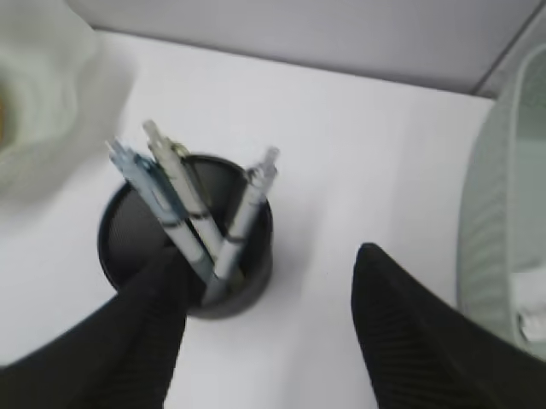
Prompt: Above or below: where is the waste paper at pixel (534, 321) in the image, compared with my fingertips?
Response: below

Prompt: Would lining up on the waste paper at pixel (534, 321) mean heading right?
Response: yes

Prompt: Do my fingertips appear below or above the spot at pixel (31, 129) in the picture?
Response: below

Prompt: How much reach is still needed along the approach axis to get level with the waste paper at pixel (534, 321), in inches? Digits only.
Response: 4.1

